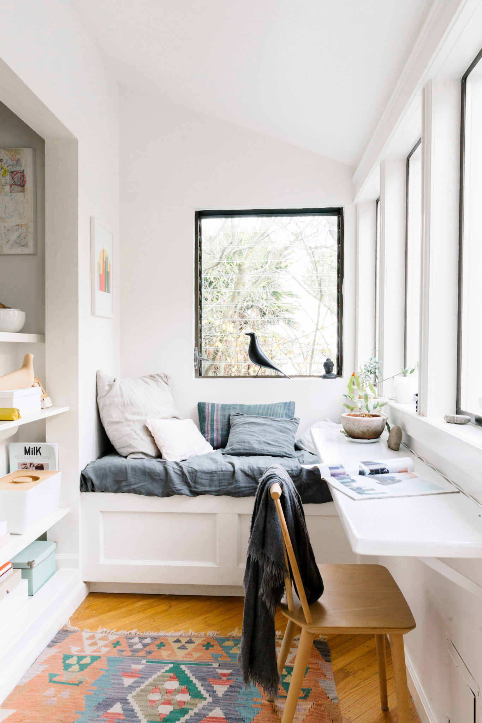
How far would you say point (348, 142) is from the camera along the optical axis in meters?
2.61

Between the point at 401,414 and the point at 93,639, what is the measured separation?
165 centimetres

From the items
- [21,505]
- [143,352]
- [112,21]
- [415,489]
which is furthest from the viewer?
[143,352]

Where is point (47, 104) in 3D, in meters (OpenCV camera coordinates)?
(-0.81, -1.08, 1.88)

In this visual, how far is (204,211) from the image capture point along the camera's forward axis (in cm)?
307

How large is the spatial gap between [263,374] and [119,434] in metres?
1.07

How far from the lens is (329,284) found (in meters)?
3.06

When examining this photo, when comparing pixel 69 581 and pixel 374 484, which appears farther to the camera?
pixel 69 581

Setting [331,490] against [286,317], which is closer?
[331,490]

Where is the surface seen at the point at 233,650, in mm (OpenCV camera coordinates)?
(-32, 1199, 1861)

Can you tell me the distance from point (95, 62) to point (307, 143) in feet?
4.27

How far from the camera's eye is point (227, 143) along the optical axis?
116 inches

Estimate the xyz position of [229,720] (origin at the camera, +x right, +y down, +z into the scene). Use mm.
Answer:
(-39, 1213, 1515)

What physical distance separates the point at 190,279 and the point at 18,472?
1.56m

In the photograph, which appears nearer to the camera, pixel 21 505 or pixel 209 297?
pixel 21 505

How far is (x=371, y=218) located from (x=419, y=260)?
0.82 meters

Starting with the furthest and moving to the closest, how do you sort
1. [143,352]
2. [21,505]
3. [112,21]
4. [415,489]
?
[143,352]
[112,21]
[21,505]
[415,489]

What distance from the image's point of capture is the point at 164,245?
9.80 feet

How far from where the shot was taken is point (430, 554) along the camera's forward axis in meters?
1.01

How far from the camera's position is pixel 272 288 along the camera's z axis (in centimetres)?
307

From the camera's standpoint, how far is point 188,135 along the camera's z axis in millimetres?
2945

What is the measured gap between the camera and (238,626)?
6.66 feet

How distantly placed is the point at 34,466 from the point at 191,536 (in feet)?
2.80
